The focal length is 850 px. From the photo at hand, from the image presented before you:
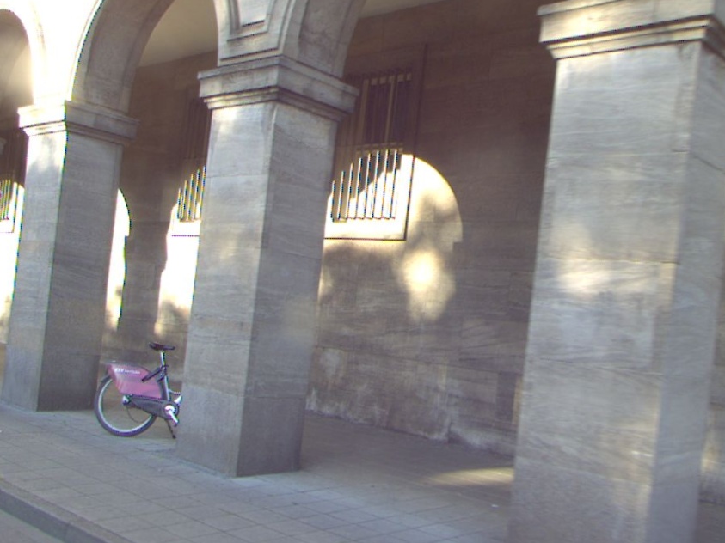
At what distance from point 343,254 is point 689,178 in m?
6.99

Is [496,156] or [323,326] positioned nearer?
[496,156]

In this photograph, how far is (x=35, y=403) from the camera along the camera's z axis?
964cm

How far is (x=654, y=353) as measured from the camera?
462cm

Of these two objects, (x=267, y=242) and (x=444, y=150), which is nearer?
(x=267, y=242)

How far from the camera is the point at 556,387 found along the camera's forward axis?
198 inches

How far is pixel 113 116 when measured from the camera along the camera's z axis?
996 centimetres

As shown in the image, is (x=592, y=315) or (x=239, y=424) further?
(x=239, y=424)

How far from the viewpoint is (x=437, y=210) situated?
10.3 m

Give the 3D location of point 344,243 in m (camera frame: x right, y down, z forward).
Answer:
(-0.22, -0.35, 11.37)

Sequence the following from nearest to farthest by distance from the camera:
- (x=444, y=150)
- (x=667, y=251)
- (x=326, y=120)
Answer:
(x=667, y=251), (x=326, y=120), (x=444, y=150)

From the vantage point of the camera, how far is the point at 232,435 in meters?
7.10

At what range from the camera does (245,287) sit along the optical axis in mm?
7218

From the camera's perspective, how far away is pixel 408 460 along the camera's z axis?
859cm

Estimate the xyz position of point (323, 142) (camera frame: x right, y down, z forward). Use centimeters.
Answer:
(-33, -109, 759)

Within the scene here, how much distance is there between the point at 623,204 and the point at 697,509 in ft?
5.99

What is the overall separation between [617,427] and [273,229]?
3.53 metres

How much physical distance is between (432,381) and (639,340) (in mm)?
5464

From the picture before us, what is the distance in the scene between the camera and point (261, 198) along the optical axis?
7.18 m

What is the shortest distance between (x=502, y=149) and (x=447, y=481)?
3.96 meters

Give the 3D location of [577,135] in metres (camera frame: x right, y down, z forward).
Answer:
(1.31, -0.79, 5.16)

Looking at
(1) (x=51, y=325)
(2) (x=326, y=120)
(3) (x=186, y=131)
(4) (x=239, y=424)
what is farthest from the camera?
(3) (x=186, y=131)

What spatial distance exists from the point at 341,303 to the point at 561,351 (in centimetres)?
643
